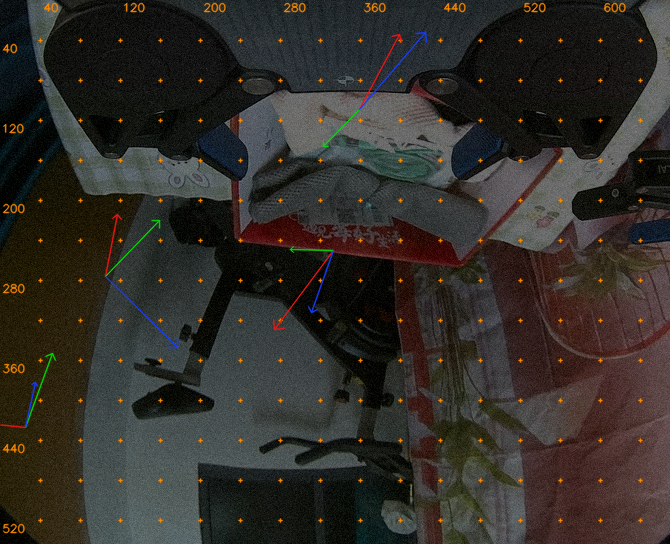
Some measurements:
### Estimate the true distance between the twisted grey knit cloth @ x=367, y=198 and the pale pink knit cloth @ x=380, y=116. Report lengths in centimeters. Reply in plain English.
About 12.9 centimeters, straight-line.

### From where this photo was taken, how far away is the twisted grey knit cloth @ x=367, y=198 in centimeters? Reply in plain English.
Roughly 36.1 centimeters.

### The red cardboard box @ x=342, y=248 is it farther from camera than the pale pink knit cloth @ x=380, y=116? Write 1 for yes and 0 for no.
1

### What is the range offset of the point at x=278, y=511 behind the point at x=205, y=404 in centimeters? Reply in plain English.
That's about 20.5 centimeters.

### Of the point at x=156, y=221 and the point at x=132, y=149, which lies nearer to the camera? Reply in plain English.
Closer: the point at x=132, y=149

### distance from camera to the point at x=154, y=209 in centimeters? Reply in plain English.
89.7 centimeters from the camera.

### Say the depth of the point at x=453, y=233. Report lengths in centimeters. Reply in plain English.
I'd estimate 36.6 centimeters.

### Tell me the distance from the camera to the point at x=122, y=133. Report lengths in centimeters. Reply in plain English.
Approximately 6.5 centimeters.

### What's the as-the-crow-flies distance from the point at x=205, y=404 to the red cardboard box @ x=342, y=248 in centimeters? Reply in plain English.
Just about 67.0 centimeters.

